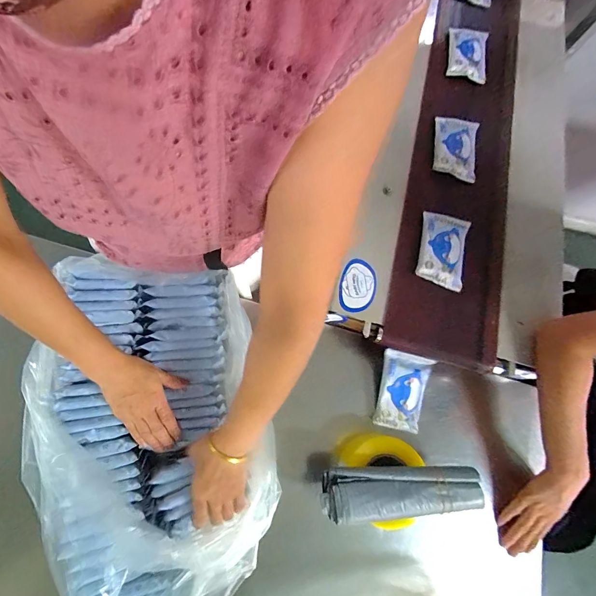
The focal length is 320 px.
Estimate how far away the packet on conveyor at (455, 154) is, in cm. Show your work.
Edges: (455, 118), (455, 178)
True span ≈ 12.6 cm
Apparent span = 178 - 118 = 60 px
Distance from the camera = focal length · true span / apparent span = 320 · 12.6 / 60 = 67.2 cm
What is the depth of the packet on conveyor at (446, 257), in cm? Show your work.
Edges: (447, 215), (438, 285)
True span ≈ 13.4 cm
Apparent span = √((447 - 438)² + (285 - 215)²) = 71 px
Distance from the camera = focal length · true span / apparent span = 320 · 13.4 / 71 = 60.4 cm
